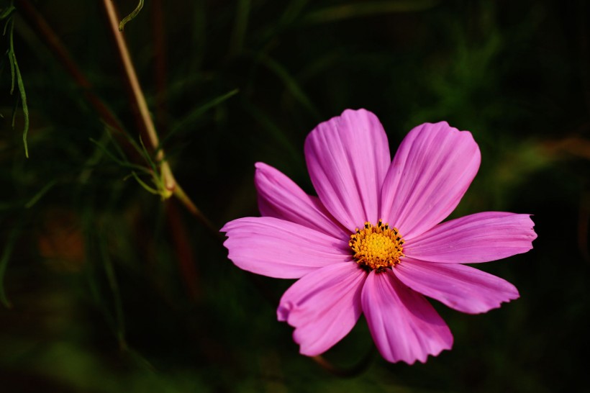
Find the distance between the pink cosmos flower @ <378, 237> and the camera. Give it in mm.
I'd estimate 202 millimetres.
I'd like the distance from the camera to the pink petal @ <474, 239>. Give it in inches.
The camera is 7.4 inches from the pink petal @ <474, 239>.
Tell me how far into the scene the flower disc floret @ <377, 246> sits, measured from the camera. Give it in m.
It's about 0.200 metres away.
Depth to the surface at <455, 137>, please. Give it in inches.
About 7.8 inches from the camera.
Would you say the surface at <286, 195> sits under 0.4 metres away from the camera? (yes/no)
Yes
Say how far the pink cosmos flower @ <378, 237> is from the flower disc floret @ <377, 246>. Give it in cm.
Around 0.3 centimetres, point to point.
